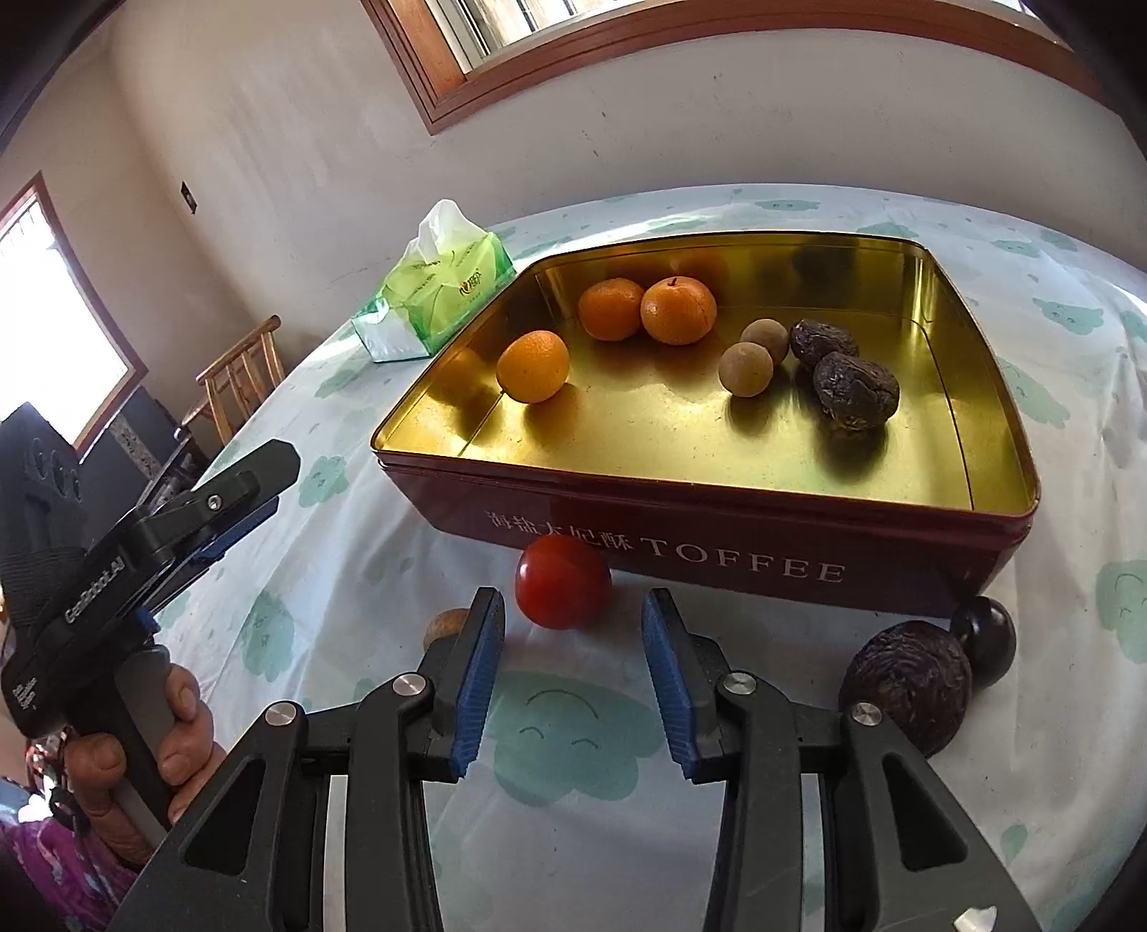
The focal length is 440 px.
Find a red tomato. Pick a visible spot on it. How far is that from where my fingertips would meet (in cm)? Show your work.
Where the fingertips would meet: pixel (576, 609), depth ~ 12.9 cm
Red tomato: pixel (563, 583), depth ~ 13.0 cm
Ahead = object depth - fingertip depth = 13.0 - 12.9 = 0.1 cm
Right of the fingertips ~ -0.4 cm
Down from the fingertips ~ -0.8 cm
Distance = sqrt(ahead**2 + right**2 + down**2) = sqrt(0.1**2 + (-0.4)**2 + (-0.8)**2) = 0.9 cm
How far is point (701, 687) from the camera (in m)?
0.076
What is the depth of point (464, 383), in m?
0.222
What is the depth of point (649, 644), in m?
0.105
